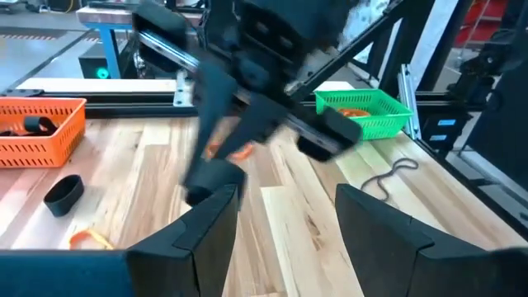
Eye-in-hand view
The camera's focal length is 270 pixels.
What's the sideways correction so the jaws line up with the green basket at pixel (382, 124)?
(A) 196 mm to the right
(B) 196 mm to the left
=> A
Which way, and how far, should the hand shift sideways to be centered on the orange basket at pixel (28, 152)?
(A) 314 mm to the left
(B) 314 mm to the right
=> A
With 200 mm more along my pointing direction, would I still be short of the green basket at pixel (382, 124)?
(A) No
(B) Yes
=> B
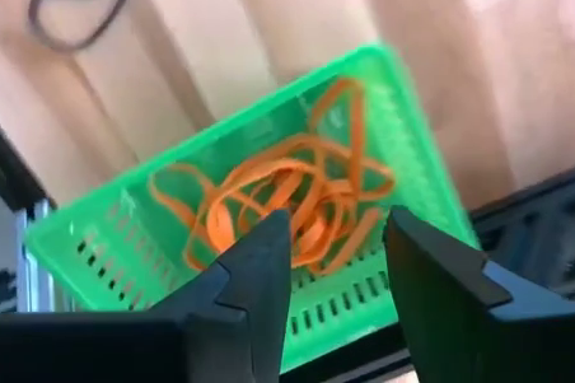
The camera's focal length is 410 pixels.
What's the sideways correction so the jaws line up with the green basket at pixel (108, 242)?
(A) 99 mm to the left
(B) 99 mm to the right
=> A
With 34 mm more along my pointing direction, would I still be short of the green basket?
(A) No
(B) Yes
=> B
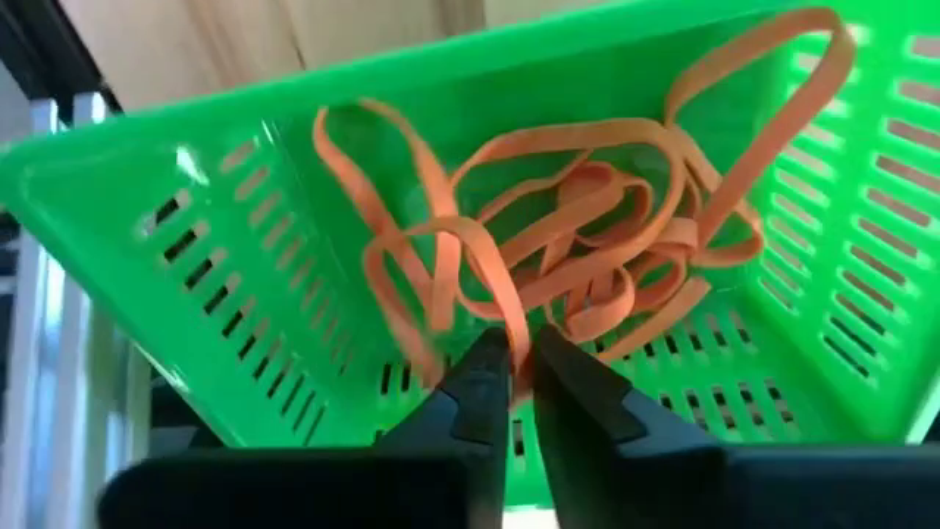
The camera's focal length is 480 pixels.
What's the sideways correction so the jaws line up with the green basket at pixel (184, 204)?
(A) 70 mm to the right
(B) 70 mm to the left
=> B
